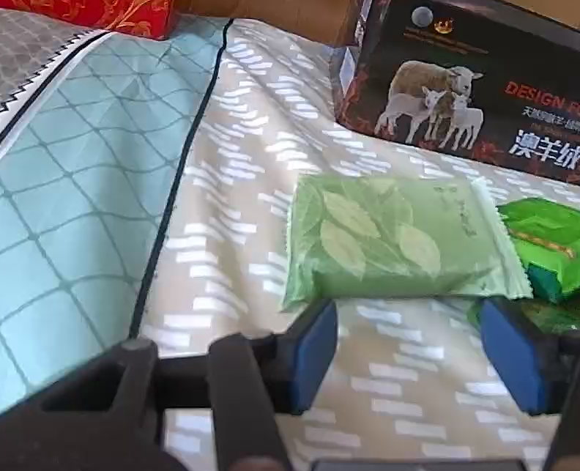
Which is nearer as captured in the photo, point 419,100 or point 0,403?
point 0,403

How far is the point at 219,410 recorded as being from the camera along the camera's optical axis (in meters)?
0.08

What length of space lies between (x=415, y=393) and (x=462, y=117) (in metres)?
0.18

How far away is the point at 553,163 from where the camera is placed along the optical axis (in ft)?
1.02

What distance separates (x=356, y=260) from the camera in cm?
18.3

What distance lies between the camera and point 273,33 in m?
0.38

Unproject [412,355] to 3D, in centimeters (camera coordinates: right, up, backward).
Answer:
(4.0, -4.1, -18.0)

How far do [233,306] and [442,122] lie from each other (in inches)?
7.09

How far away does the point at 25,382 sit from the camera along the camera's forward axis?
0.13 meters

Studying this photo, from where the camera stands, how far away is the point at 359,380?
167mm

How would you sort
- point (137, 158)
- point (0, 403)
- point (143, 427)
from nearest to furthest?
point (143, 427), point (0, 403), point (137, 158)

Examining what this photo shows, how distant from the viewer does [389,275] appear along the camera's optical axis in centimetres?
18.4

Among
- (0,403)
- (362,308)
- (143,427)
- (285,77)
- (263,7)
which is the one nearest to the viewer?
(143,427)

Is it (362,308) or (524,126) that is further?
(524,126)

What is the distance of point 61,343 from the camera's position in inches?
5.52

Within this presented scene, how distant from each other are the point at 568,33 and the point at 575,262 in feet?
0.80

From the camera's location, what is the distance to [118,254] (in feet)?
0.59

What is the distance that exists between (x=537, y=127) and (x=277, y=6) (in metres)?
0.25

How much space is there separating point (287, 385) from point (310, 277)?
0.266 ft

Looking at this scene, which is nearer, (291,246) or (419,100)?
(291,246)

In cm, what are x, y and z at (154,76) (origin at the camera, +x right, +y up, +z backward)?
(-7.9, 8.6, -29.1)

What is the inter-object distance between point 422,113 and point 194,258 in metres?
0.17

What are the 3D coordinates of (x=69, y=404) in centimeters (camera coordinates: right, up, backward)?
(-3.8, -2.8, -8.4)
